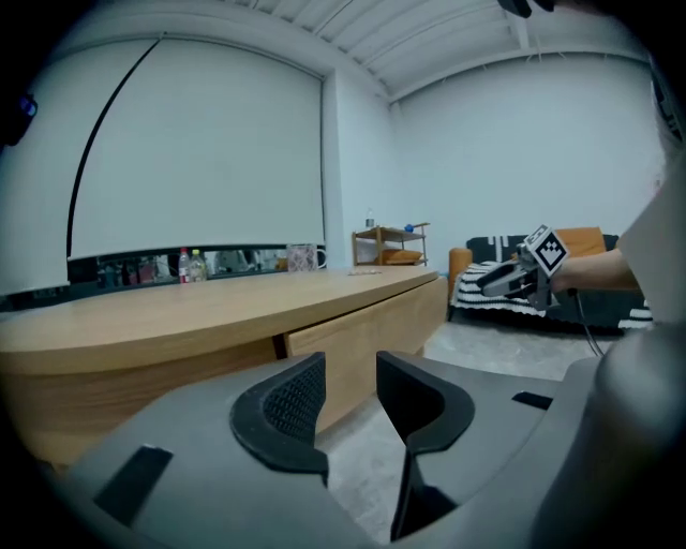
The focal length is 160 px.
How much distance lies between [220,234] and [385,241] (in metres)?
1.302

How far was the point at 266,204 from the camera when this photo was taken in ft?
3.114

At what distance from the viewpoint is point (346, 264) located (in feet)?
3.813

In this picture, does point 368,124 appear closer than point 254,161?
No

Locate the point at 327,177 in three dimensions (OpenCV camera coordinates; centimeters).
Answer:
(-15.0, -78.8, 120.2)

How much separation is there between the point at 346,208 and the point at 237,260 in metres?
0.838

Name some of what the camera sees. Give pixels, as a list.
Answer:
- drawer (366,327)

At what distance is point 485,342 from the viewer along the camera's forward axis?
69.7 centimetres

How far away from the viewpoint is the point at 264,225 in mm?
951

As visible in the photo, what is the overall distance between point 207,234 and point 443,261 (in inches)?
77.96

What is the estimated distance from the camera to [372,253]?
4.528 feet

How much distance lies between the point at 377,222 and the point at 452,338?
3.506 feet

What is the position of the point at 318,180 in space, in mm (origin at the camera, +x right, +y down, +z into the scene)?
(-222, -769, 1215)

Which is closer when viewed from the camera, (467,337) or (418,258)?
(467,337)

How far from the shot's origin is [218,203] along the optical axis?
74.7 cm

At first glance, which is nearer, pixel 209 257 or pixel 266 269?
pixel 209 257

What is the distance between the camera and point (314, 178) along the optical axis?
1183mm

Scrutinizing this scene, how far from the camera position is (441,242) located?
1555 millimetres
